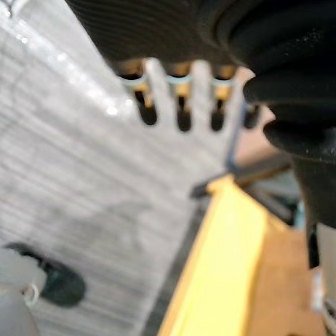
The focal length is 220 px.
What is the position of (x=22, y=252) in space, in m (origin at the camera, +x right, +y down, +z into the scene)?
(-0.309, 0.182, 0.503)

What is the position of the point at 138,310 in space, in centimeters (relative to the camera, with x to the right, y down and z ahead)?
(-7.4, 36.7, 57.0)

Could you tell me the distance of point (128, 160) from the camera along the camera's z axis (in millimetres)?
666

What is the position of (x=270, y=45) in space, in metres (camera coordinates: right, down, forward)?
(0.027, -0.032, 0.057)

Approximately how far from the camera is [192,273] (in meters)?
0.447

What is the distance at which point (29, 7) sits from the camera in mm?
657

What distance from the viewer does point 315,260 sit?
0.078m

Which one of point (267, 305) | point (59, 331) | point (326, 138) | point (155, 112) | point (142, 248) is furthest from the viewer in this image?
point (142, 248)

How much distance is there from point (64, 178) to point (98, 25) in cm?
54.9

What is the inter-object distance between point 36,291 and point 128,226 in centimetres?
32.9

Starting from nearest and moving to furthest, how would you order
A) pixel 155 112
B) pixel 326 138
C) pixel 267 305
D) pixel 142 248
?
pixel 326 138
pixel 155 112
pixel 267 305
pixel 142 248

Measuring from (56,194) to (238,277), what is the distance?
0.466 m

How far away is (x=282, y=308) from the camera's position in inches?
15.63

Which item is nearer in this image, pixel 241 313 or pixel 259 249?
pixel 241 313

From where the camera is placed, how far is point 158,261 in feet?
2.046

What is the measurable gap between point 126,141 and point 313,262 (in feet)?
2.090

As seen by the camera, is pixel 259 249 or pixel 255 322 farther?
pixel 259 249

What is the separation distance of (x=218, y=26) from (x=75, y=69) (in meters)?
0.704

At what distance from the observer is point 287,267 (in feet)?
1.419

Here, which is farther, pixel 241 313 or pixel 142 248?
pixel 142 248

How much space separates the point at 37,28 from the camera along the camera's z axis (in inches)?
25.62

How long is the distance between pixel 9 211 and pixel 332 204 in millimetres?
599

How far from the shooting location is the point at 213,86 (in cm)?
14.4
